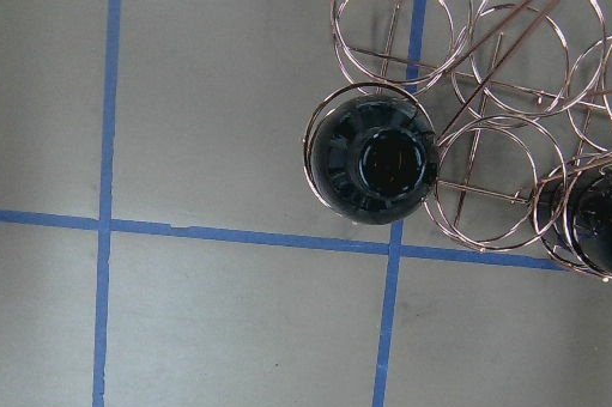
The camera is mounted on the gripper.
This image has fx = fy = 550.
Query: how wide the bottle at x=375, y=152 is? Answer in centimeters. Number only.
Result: 6.9
